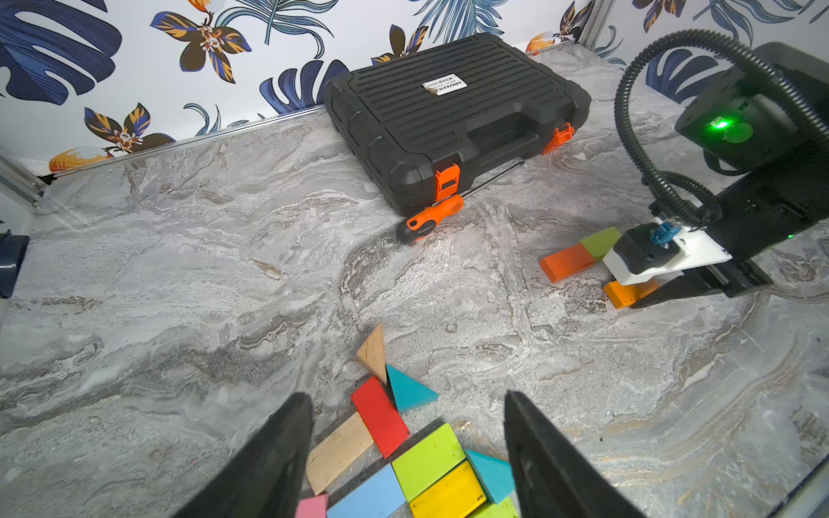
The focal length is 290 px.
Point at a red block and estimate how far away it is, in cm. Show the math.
Position in the image: (381, 418)
Edges: (365, 425), (394, 408)
Size in the image = √((394 - 365)² + (425 - 408)²) = 34 px
True size ≈ 3.0 cm
Depth = focal length · true size / size in the image = 290 · 3.0 / 34 = 25.6 cm
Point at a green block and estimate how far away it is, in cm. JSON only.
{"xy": [435, 454], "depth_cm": 25.8}
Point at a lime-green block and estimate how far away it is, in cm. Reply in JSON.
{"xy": [602, 240], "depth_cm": 37.8}
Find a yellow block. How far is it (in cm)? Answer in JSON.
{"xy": [453, 497], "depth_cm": 24.3}
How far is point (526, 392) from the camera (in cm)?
29.6
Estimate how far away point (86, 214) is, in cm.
42.4
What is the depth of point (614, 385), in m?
0.299
